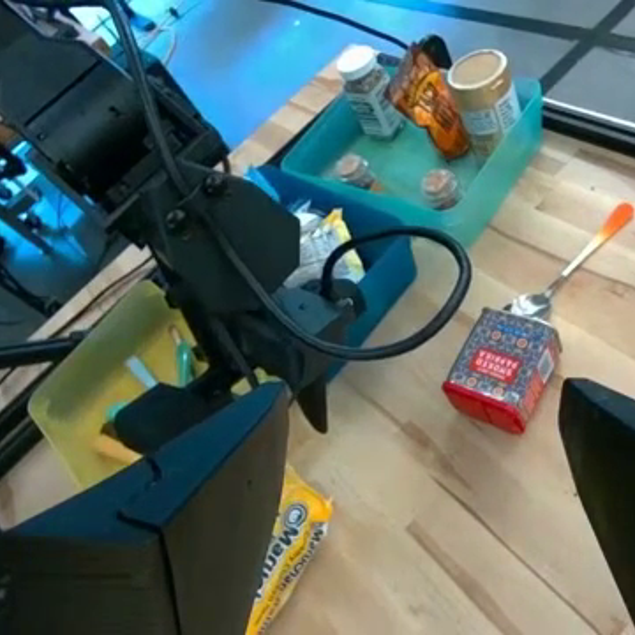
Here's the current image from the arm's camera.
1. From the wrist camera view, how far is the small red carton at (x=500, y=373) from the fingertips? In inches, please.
13.5 inches.
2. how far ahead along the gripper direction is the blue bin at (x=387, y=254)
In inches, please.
16.5 inches.
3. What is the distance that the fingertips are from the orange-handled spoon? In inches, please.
16.2 inches.
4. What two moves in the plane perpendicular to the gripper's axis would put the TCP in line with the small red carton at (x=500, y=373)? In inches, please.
3.1 inches to the right; 5.6 inches down.
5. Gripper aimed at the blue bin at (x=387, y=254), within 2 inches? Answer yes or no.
No.
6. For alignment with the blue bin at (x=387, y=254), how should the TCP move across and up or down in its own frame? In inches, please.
0.3 inches to the left; 3.2 inches down.
